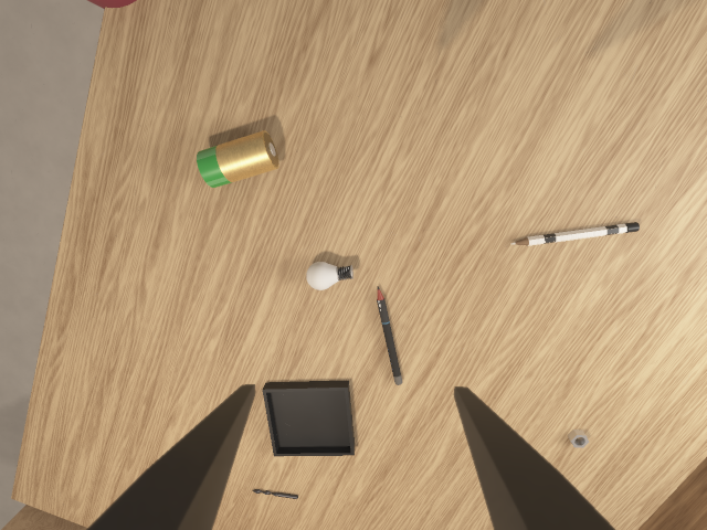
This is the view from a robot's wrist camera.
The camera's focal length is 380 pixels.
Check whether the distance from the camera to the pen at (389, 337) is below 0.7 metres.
yes
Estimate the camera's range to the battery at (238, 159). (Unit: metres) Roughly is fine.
It's about 0.31 metres away.
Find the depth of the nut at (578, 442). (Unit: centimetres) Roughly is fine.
40 centimetres from the camera.
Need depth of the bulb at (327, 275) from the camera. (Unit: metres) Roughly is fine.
Around 0.35 metres.
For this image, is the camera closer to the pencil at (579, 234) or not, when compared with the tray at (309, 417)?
yes
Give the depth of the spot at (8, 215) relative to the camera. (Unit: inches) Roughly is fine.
About 43 inches from the camera.
